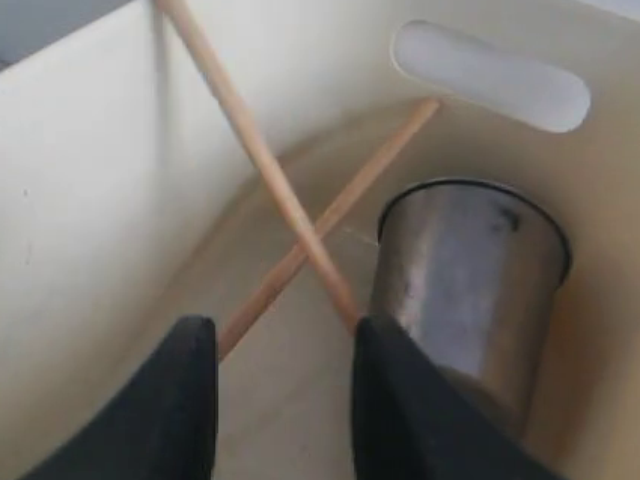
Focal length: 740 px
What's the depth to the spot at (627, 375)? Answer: about 0.242 m
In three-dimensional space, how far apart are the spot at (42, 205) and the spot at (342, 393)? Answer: about 0.138 m
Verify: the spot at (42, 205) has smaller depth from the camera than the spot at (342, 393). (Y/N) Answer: Y
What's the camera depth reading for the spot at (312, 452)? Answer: about 0.271 m
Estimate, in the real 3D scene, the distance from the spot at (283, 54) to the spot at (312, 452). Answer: about 0.147 m
